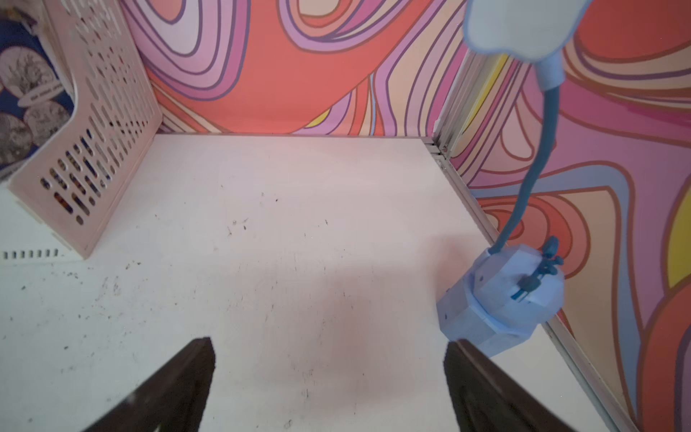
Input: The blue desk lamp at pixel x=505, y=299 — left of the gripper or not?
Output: No
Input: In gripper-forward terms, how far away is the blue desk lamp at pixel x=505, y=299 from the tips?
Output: 6.4cm
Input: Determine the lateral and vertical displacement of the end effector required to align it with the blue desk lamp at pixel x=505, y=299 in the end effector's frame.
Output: 11.7cm right, 3.6cm down
